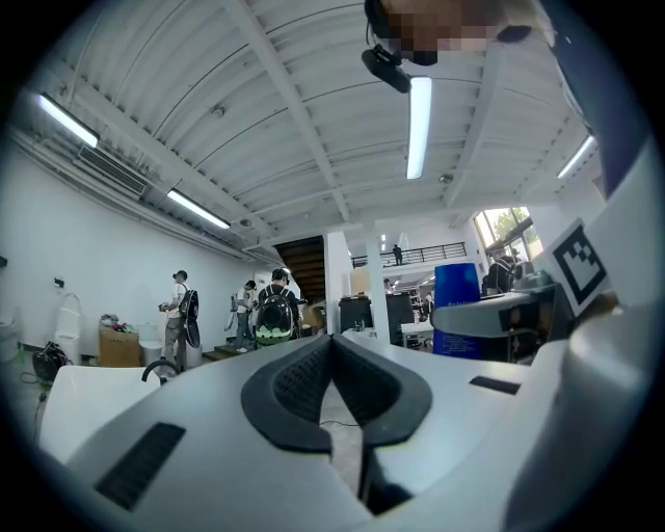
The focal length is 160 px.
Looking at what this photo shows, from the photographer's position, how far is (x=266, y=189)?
2.137m

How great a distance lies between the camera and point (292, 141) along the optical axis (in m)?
1.466

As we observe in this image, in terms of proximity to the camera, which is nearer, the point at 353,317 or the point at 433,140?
the point at 433,140

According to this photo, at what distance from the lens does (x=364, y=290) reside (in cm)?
421.8

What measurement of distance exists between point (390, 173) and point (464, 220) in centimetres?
708.3

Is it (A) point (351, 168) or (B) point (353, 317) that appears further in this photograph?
(B) point (353, 317)

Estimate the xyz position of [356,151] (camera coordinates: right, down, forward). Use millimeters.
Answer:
(314, -1305, 1621)

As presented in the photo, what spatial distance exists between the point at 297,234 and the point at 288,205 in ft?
2.149

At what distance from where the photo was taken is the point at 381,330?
2.153 m

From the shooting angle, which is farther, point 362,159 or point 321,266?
point 321,266

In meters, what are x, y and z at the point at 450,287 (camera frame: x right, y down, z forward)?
(0.134, 0.030, 0.149)

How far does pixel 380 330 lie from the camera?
215.6 cm

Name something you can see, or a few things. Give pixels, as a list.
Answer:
- ceiling [260,113]

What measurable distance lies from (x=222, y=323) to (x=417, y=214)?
482.2cm

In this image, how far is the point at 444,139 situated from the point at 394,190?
41.41 inches

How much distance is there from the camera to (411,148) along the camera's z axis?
4.023 ft

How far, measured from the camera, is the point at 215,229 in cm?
293.5

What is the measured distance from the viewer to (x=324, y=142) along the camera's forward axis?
1.509 m
